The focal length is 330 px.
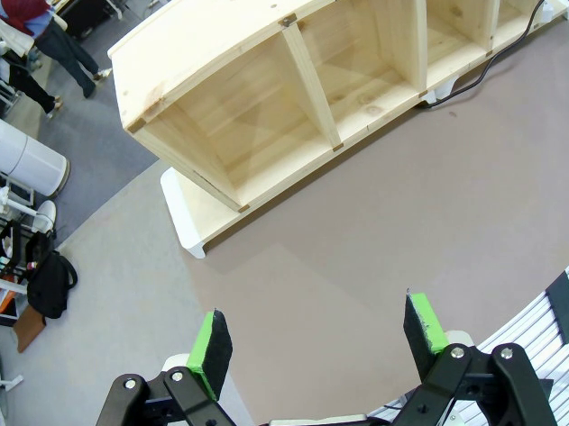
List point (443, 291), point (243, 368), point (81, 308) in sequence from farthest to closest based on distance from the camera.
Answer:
point (81, 308)
point (243, 368)
point (443, 291)

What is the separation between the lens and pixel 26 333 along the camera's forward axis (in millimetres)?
1886

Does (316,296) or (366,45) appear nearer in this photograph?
(316,296)

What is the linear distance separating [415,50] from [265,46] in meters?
0.246

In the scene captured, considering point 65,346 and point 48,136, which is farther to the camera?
point 48,136

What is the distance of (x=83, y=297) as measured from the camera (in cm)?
179.2

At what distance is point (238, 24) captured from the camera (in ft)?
1.019

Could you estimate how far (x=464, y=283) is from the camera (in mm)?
457

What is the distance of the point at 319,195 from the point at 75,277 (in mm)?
1988

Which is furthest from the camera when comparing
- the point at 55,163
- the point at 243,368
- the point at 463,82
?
the point at 55,163

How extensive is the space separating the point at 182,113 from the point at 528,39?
797 mm

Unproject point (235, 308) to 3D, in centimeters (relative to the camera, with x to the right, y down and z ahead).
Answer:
(-8.8, 17.3, 57.1)

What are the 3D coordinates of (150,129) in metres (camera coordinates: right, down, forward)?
(-0.153, -0.096, 0.343)

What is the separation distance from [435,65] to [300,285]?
471 millimetres

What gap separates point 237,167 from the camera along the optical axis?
1.900 ft

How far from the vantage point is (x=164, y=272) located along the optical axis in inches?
64.34

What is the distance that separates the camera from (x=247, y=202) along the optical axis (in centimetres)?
55.0

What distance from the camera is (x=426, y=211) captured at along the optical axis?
1.692 feet

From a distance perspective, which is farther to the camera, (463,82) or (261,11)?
(463,82)

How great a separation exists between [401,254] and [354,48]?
40.3cm

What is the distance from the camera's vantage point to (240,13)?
1.040 ft

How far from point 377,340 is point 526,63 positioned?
663 mm

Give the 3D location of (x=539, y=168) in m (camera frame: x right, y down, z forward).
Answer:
(0.463, -0.082, 0.462)
